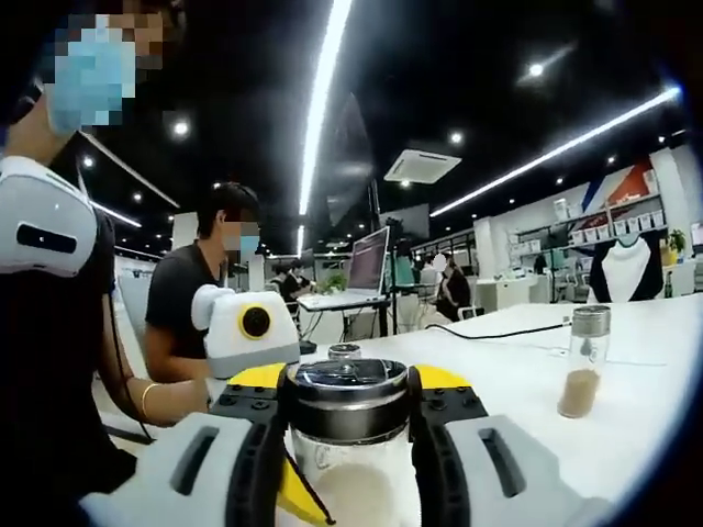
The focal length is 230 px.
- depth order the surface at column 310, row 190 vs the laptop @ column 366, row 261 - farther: The surface at column 310, row 190
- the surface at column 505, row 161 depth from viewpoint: 313 cm
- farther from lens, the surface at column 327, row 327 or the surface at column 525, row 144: The surface at column 525, row 144
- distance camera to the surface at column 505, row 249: 473 cm
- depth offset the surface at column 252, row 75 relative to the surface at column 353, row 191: 68 cm
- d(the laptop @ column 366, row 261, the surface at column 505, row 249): 537 cm
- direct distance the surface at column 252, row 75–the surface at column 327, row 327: 258 cm
